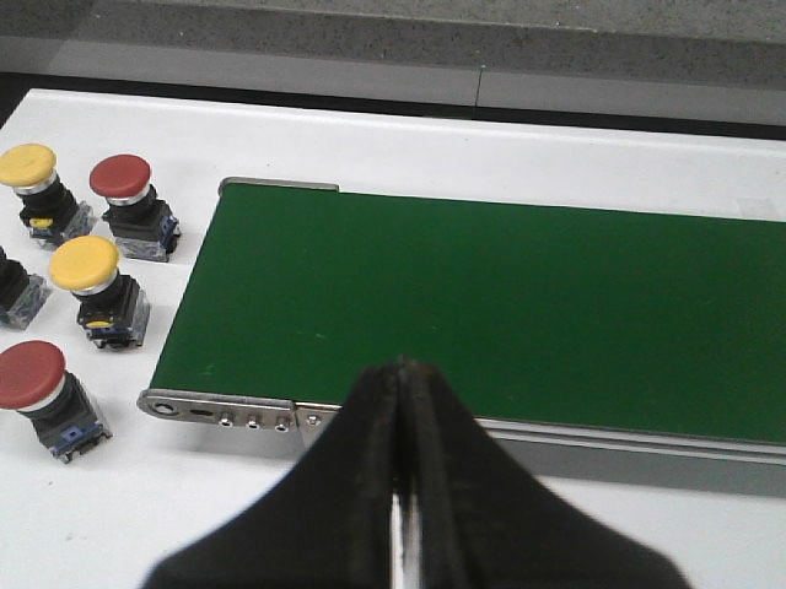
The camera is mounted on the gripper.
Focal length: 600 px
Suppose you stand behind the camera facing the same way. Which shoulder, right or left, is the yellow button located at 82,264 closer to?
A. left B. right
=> A.
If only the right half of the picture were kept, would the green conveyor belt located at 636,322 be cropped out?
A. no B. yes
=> A.
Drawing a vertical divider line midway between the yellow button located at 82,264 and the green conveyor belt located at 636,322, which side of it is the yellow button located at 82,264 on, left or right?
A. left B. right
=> A.
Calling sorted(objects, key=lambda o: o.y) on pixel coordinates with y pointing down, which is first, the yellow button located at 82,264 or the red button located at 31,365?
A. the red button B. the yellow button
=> B.
